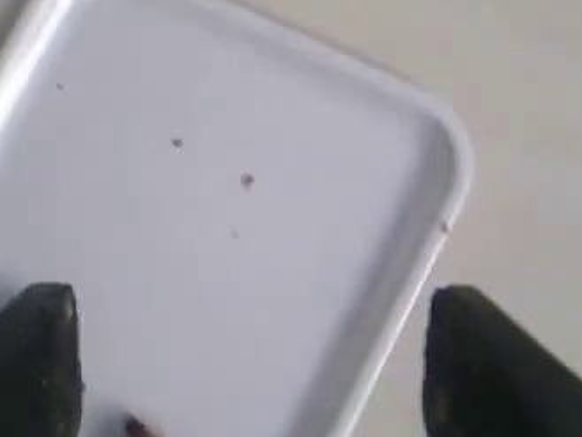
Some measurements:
Question: how far are the fingertips from the tray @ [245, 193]? Answer in a sentence.
Answer: The tray sits 222 millimeters from the gripper's fingertips.

